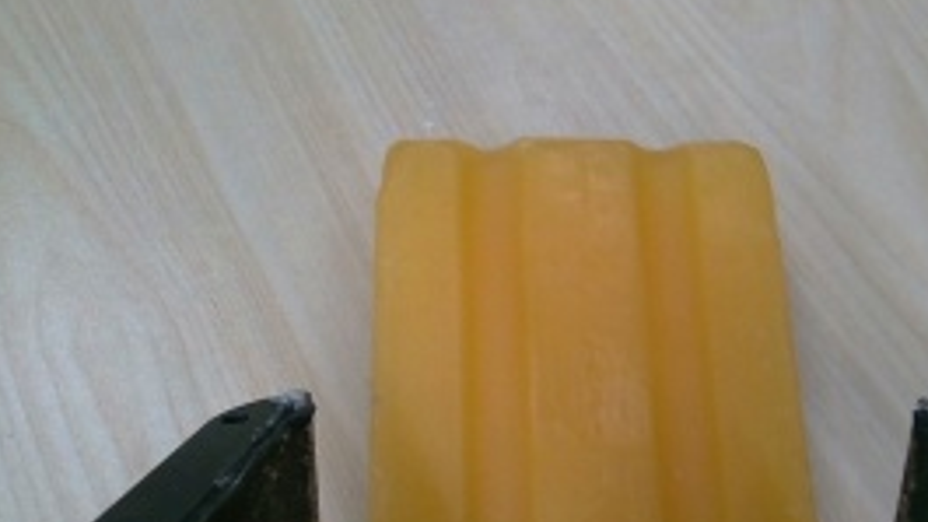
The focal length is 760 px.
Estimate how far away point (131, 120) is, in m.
0.166
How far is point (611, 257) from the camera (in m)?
0.133
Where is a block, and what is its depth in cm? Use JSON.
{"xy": [604, 467], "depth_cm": 12.3}
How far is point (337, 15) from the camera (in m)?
0.176
